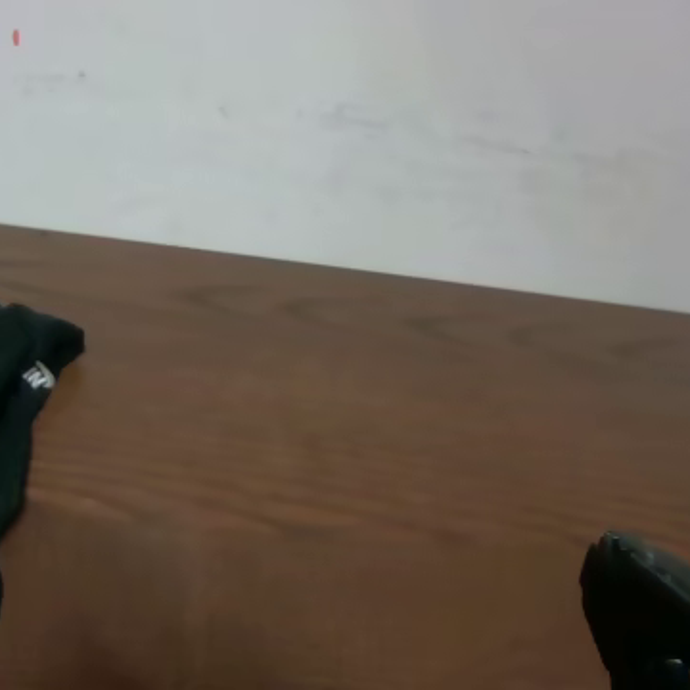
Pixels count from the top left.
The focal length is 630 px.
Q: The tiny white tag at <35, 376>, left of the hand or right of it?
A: Left.
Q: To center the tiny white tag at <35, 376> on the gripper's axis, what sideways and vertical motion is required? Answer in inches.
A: Left by 6.2 inches and down by 4.3 inches.
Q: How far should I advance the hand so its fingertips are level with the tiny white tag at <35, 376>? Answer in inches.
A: 10.1 inches.
